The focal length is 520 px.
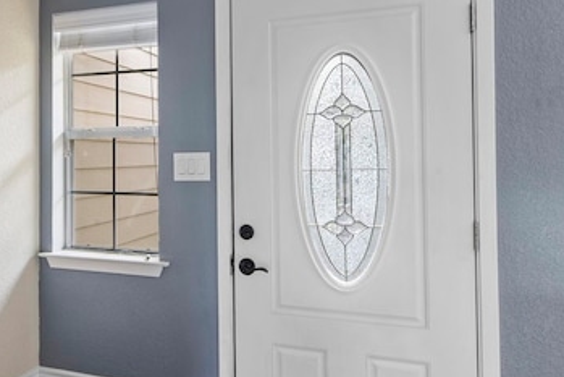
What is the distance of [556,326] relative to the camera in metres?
1.95

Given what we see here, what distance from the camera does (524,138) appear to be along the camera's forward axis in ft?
6.42

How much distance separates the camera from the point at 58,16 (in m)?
2.34

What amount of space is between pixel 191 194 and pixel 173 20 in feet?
2.53

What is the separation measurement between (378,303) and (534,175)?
2.28 feet

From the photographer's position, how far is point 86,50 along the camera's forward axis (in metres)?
2.39

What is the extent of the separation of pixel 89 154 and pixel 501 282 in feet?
5.98

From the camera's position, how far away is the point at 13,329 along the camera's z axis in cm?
218

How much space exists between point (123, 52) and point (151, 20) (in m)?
0.22

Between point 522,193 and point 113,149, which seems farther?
point 113,149

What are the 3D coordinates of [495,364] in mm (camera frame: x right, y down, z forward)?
(725, 616, 1974)

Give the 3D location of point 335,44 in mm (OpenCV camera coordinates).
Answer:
(196, -563, 2083)

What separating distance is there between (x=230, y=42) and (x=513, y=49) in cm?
103

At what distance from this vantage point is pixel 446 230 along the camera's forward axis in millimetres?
2021

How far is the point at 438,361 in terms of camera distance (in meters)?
2.02

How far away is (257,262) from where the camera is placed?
2.15 m

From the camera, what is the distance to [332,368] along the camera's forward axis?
210 cm

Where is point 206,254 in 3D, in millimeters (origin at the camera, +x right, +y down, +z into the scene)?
(-333, 286, 2201)

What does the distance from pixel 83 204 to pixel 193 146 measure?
698 mm

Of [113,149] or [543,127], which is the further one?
[113,149]
